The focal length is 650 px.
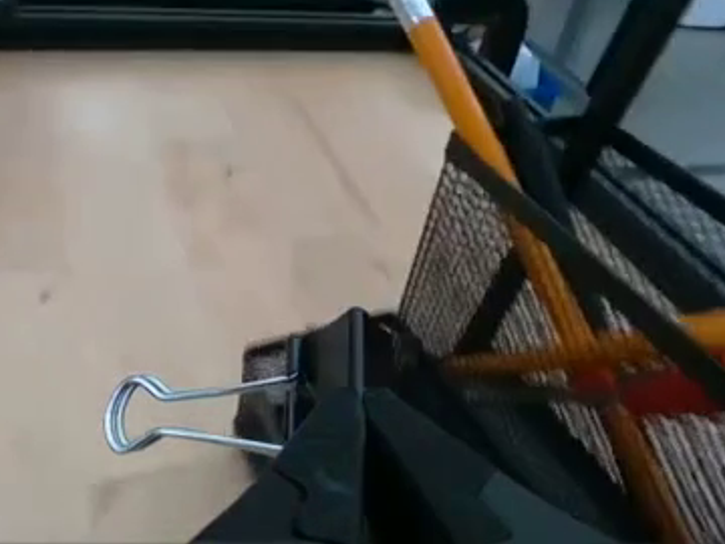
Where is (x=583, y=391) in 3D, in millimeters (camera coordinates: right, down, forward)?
(52, 29, 161)

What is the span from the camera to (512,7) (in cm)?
49.4

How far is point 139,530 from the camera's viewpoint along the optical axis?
0.565ft

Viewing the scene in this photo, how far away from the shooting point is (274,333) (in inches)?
9.50

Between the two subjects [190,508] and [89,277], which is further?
[89,277]

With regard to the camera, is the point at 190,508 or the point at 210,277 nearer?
the point at 190,508

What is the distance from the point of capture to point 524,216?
0.152 m

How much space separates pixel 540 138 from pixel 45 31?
0.329m

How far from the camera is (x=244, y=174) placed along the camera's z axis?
32.2cm

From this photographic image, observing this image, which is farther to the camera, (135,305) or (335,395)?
(135,305)

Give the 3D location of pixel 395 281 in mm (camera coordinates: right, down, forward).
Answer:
(13, 4, 280)

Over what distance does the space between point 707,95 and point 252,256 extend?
3.266m

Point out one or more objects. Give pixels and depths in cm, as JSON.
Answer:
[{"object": "black binder clip", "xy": [252, 403], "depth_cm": 18.0}]

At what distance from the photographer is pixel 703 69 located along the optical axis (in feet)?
10.906

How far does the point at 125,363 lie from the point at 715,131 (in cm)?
298.3

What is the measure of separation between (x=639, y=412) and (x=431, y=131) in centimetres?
27.2

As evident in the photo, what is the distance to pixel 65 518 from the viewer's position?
17.0cm

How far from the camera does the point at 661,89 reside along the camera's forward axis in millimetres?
3023
